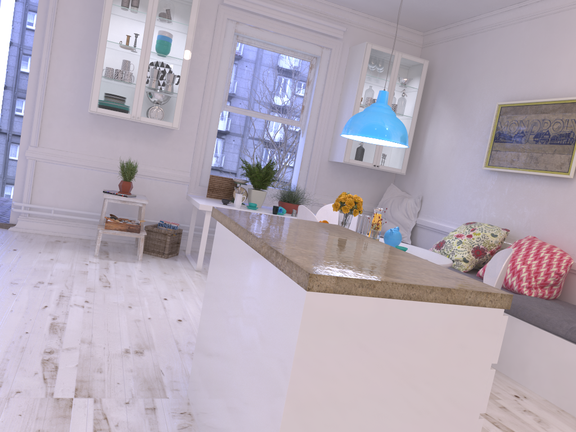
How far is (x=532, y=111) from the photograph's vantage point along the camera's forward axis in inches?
167

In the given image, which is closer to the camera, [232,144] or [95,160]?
[95,160]

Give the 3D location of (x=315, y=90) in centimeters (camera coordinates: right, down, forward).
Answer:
(32, -143, 569)

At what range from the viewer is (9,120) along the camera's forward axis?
758cm

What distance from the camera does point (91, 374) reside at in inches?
88.8

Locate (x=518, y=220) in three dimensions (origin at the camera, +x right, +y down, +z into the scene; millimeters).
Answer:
(1993, 41, 4316)

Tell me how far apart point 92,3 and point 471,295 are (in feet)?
15.4

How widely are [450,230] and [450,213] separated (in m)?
0.19

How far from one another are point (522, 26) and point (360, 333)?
4.35 meters

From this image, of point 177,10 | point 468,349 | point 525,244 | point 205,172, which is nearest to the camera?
point 468,349

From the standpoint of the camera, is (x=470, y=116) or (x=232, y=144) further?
(x=232, y=144)

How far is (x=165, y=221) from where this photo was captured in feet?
16.5

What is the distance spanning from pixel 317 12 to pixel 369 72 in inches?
35.3

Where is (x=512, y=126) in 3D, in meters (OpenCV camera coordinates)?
(2.00, -0.79, 4.44)

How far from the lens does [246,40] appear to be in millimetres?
5430

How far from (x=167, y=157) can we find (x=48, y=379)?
3341 mm

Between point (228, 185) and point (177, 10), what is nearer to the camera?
point (177, 10)

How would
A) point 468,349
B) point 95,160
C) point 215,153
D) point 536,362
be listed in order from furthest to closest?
point 215,153
point 95,160
point 536,362
point 468,349

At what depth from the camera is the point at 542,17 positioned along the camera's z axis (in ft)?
14.4

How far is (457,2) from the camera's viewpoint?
4812 millimetres

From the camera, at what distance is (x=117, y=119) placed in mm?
4985

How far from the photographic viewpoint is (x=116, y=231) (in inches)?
173

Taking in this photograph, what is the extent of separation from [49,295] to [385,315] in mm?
2592
